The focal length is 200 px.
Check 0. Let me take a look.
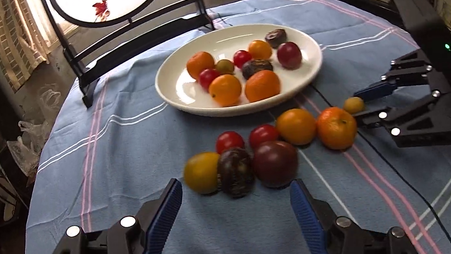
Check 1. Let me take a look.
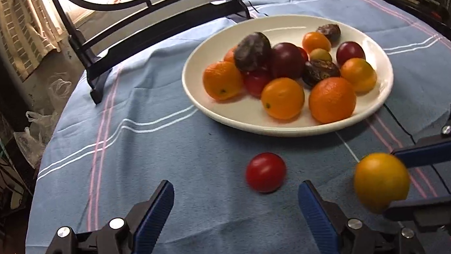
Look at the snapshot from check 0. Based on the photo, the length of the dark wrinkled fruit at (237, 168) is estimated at 44 millimetres.
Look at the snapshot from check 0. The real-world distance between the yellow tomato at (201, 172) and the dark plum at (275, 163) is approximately 62 millimetres.
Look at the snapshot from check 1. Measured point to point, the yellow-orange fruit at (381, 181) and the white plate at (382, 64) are 170 millimetres apart.
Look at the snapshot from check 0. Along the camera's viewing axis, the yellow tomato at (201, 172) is 166 millimetres out.
